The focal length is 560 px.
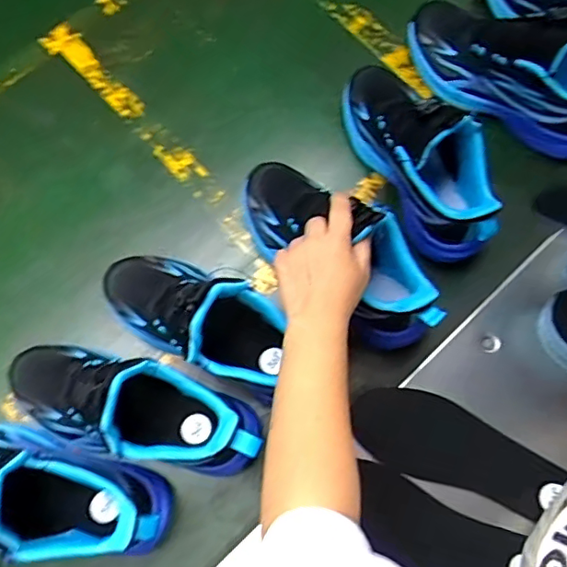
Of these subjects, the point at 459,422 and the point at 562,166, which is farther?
the point at 562,166

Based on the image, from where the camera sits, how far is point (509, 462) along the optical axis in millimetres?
535

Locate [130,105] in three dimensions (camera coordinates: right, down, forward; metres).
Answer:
(-0.186, -0.217, 0.682)

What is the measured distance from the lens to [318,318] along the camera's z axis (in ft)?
1.421

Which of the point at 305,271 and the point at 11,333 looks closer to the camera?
the point at 305,271

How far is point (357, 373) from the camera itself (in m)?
0.593

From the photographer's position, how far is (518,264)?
2.007 feet

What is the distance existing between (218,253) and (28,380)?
233 mm

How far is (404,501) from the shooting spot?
0.529 metres

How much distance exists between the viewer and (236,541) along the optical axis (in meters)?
0.528

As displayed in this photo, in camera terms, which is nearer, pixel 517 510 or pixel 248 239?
pixel 517 510

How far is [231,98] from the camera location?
66.5 centimetres

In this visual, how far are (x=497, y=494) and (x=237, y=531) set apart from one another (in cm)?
24.8

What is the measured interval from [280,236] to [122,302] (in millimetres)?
173

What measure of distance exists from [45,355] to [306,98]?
1.332 feet

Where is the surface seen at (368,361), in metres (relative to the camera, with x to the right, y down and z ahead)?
(0.091, 0.083, 0.596)

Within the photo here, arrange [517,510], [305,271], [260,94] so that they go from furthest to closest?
[260,94] → [517,510] → [305,271]

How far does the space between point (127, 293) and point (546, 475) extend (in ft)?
1.447

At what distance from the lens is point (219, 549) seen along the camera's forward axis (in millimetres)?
525

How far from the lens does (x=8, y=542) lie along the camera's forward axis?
0.430m

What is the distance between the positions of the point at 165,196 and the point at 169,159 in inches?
1.80

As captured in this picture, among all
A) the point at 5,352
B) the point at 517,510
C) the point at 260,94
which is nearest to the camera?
the point at 517,510

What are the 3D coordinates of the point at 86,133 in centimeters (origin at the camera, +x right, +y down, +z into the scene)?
(-23.7, -18.2, 67.6)
